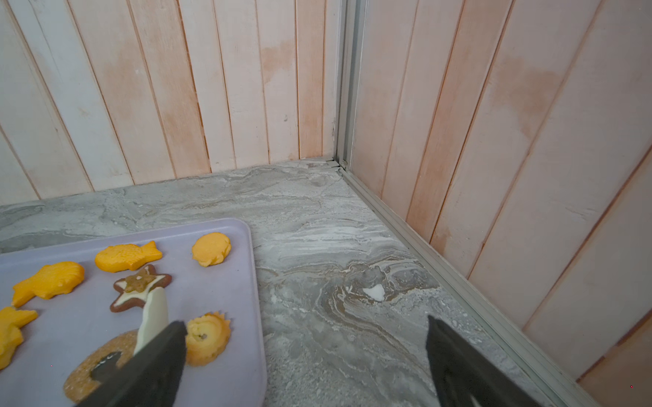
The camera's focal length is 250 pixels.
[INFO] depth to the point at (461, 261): 33 cm
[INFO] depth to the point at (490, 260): 30 cm
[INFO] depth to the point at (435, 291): 27 cm
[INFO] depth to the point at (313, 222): 35 cm
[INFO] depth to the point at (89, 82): 34 cm
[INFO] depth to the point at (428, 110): 35 cm
